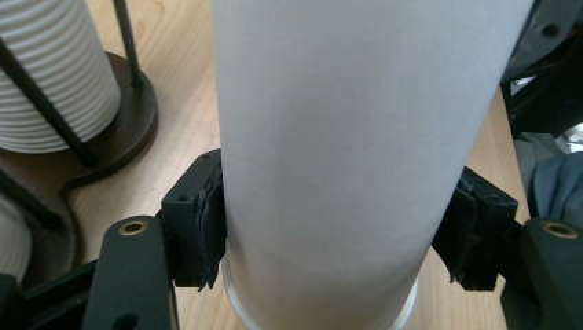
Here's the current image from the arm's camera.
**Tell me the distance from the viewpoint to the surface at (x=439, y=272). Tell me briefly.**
It's 19.6 cm away.

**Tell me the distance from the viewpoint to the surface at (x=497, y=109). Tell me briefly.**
It's 29.8 cm away.

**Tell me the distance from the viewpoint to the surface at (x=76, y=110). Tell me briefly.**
It's 15.8 cm away.

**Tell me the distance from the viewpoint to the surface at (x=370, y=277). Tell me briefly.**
It's 7.0 cm away.

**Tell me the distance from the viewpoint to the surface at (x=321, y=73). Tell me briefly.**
It's 4.6 cm away.

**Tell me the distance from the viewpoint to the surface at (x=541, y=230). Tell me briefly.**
It's 6.2 cm away.

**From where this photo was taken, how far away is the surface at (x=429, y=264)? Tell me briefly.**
Approximately 19.7 cm.

